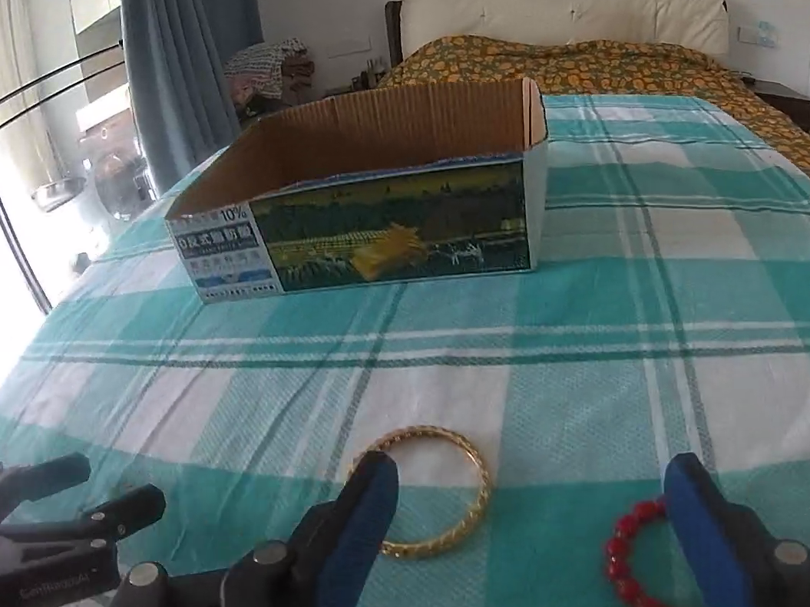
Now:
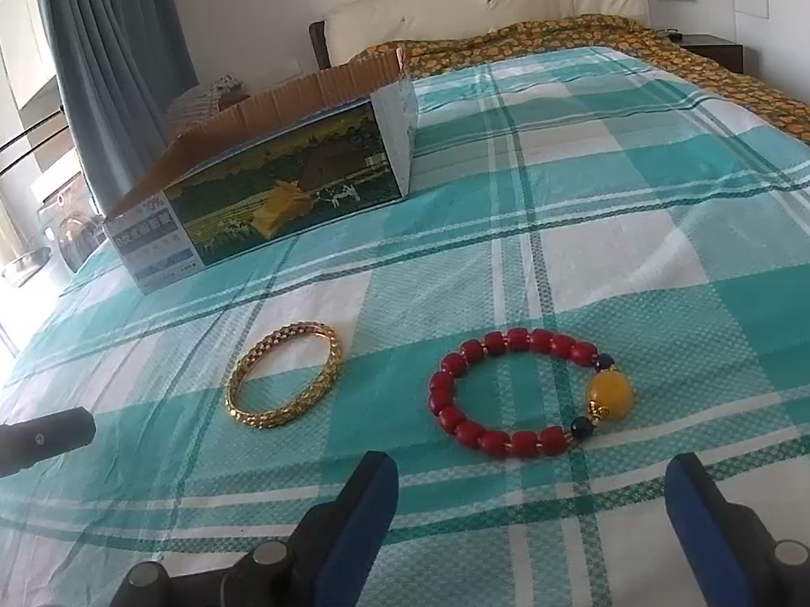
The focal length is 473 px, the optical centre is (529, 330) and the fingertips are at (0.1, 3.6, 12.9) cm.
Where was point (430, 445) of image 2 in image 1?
out of view
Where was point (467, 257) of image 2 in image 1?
[620, 378]
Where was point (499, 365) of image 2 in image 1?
[671, 533]
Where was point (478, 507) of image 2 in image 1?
out of view
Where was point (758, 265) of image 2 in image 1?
out of view
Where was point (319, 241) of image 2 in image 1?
[435, 303]
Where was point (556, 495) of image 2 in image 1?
out of view
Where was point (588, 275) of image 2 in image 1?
[747, 430]
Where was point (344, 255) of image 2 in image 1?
[472, 335]
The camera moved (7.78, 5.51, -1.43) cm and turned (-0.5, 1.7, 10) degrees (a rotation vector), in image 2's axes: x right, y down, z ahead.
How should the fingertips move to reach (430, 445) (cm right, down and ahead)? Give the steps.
Same point in image 1: out of view, so can't triangulate
Depth ≈ 16.7 cm
Right of the camera ≈ -3.6 cm
Down from the camera ≈ 4.2 cm
Offset = (right, down, depth) − fingertips = (-3.6, 4.2, 16.7) − (0.1, 3.6, 12.9) = (-3.7, 0.6, 3.8) cm
Would the fingertips close on that exact spot? no
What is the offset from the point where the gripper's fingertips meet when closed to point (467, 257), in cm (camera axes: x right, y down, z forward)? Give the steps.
Same point in image 1: (620, 378)
Lens distortion: small
Corrected for the turn = (620, 378) rotated by (0.5, -1.7, -10) degrees = (612, 358)
Parallax in x = 612 − 467 = 145 px
Pixels from centre = 612 − 529 = 83 px
Depth = (focal length × move right − pixels from centre × move ahead) ÷ parallax = (473 × 7.78 − 83 × (-1.43)) ÷ 145 = (3679.94 − (-118.69)) ÷ 145 = 3798.63 ÷ 145 = 26.2 cm
Right of the camera = (x − centre x) × depth ÷ focal length = (467 − 529) × 26.2 ÷ 473 = -3.4 cm
Down from the camera = (y − centre y) × depth ÷ focal length = (257 − 330) × 26.2 ÷ 473 = -4.0 cm
Offset = (right, down, depth) − fingertips = (-3.4, -4.0, 26.2) − (0.1, 3.6, 12.9) = (-3.5, -7.6, 13.3) cm
Would the fingertips close on that exact spot? no
